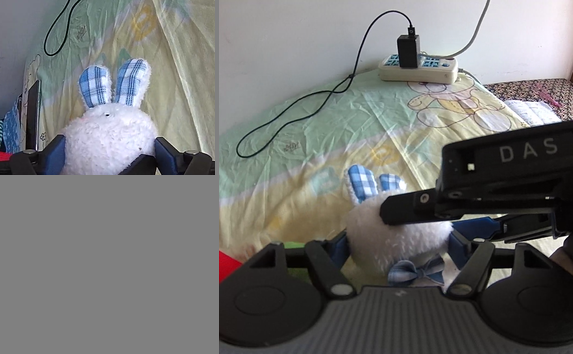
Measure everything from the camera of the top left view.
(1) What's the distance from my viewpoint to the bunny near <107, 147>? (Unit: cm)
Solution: About 12.4cm from the camera.
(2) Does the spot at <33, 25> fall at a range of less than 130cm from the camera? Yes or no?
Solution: Yes
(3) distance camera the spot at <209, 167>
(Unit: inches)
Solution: I'd estimate 3.2in.
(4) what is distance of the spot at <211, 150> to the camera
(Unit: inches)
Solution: I'd estimate 5.9in.
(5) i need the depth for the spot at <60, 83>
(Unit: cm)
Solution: Depth: 41.9cm.
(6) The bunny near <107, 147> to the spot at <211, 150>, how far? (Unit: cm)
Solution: About 7.7cm, straight-line.
